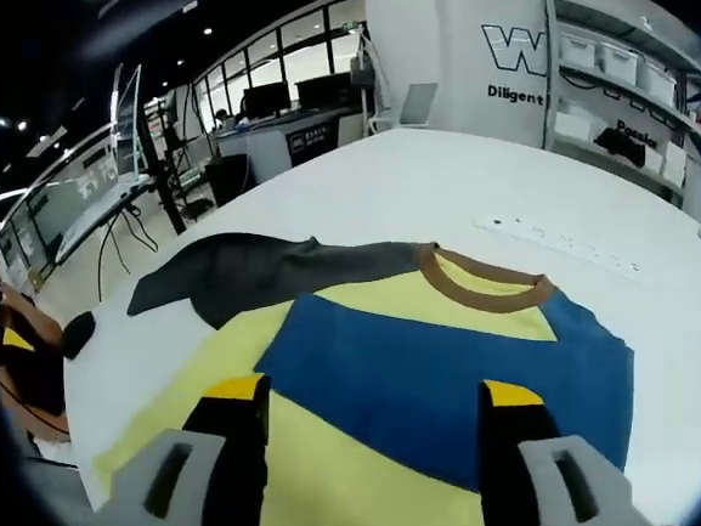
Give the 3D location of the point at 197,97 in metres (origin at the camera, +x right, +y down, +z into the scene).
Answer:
(-3.853, -4.056, 4.505)

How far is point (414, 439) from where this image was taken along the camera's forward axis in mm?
123

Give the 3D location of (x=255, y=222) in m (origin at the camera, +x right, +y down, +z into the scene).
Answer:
(-0.151, -0.063, 0.384)

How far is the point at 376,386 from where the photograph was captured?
15.5 centimetres

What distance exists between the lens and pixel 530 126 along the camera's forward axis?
1.61 metres

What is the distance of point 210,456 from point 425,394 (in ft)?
0.44

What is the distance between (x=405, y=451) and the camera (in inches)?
4.67

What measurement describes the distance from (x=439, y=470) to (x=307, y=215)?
1.142 feet

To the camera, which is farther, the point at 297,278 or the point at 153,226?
the point at 153,226

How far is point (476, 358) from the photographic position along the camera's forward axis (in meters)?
0.16

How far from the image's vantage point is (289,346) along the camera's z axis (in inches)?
7.43

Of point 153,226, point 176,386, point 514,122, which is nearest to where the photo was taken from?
point 176,386

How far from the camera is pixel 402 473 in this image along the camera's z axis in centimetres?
10.9

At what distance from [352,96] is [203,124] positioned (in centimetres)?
489.8

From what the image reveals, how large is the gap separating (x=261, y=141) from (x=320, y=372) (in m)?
2.17

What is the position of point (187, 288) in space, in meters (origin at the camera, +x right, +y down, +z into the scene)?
(-0.205, 0.031, 0.274)

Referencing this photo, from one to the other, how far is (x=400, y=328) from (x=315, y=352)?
67 mm

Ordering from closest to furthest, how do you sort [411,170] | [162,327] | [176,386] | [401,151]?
[176,386]
[162,327]
[411,170]
[401,151]

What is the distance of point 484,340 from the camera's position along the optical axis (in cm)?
16.7

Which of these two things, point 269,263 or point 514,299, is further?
point 269,263

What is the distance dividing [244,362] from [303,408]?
65 mm

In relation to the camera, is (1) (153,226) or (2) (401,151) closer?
(2) (401,151)

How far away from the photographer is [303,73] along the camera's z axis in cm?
302.5
